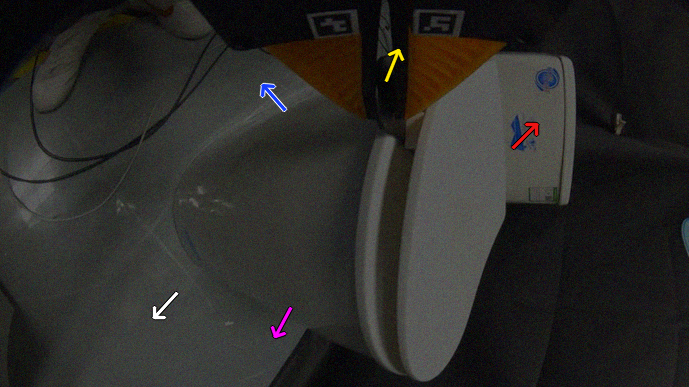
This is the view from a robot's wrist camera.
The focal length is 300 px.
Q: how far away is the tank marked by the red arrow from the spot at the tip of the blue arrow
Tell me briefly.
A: Roughly 508mm in a straight line.
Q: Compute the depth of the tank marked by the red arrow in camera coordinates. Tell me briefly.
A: Somewhere near 434mm.
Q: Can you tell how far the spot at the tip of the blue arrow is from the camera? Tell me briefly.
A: Looks like 533mm.
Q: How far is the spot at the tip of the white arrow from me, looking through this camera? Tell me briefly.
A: Looks like 413mm.
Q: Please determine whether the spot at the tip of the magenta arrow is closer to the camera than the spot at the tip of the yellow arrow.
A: no
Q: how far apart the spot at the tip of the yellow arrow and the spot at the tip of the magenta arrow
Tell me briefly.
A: Just about 729mm.
